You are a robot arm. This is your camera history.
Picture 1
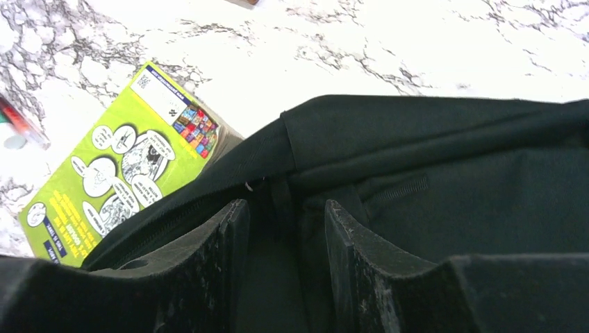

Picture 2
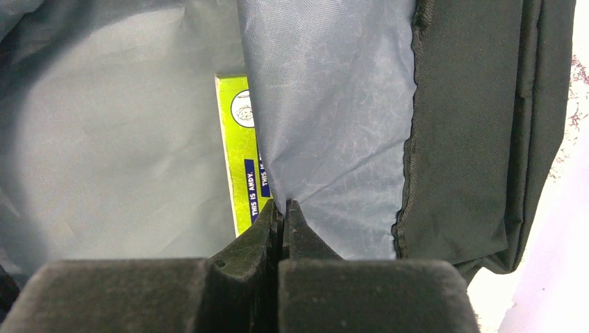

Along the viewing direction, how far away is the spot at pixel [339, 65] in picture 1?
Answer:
Looking through the camera, the spot at pixel [339, 65] in picture 1 is about 281 millimeters away.
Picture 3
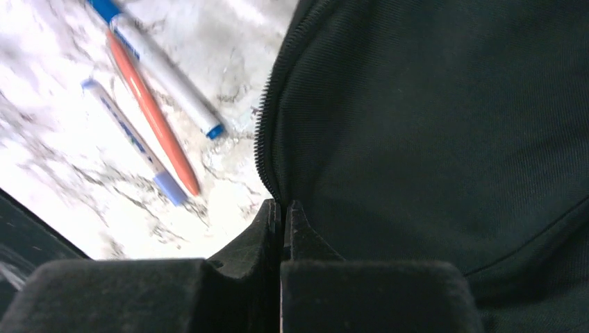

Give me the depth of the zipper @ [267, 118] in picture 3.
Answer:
Seen from the camera, the zipper @ [267, 118] in picture 3 lies at a depth of 162 millimeters.
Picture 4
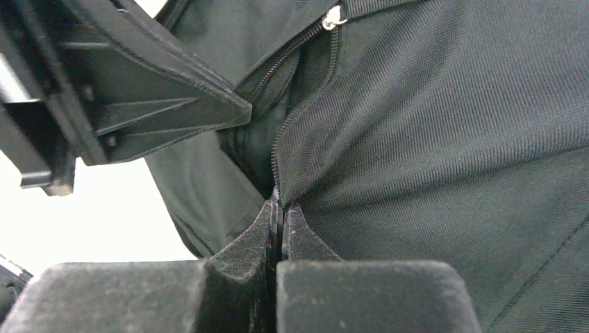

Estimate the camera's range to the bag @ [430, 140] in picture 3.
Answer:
Measured from the camera, the bag @ [430, 140] in picture 3 is 181 millimeters away.
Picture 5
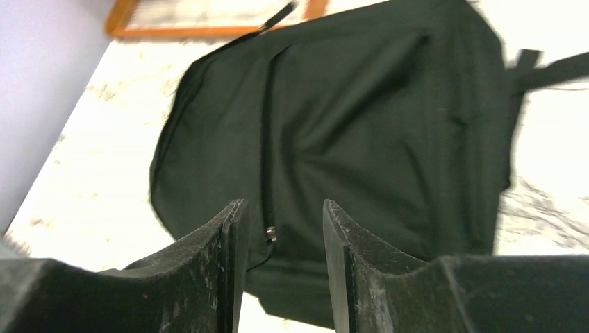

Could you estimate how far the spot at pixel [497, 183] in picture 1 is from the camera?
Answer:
In camera coordinates, the spot at pixel [497, 183] in picture 1 has a depth of 209 millimeters.
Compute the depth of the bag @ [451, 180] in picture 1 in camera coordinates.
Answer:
The bag @ [451, 180] in picture 1 sits 209 millimeters from the camera.
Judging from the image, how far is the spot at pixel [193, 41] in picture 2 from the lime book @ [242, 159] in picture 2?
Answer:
In the real scene, the spot at pixel [193, 41] in picture 2 and the lime book @ [242, 159] in picture 2 are separated by 80 millimeters, point to point.
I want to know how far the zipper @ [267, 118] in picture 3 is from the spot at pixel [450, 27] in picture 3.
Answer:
Between the zipper @ [267, 118] in picture 3 and the spot at pixel [450, 27] in picture 3, the distance is 114 millimeters.
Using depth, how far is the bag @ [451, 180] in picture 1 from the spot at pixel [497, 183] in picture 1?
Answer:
The bag @ [451, 180] in picture 1 and the spot at pixel [497, 183] in picture 1 are 33 millimeters apart.
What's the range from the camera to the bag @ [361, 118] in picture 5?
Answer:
The bag @ [361, 118] in picture 5 is at a depth of 289 millimeters.
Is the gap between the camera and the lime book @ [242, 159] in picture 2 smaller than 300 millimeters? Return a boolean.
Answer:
True
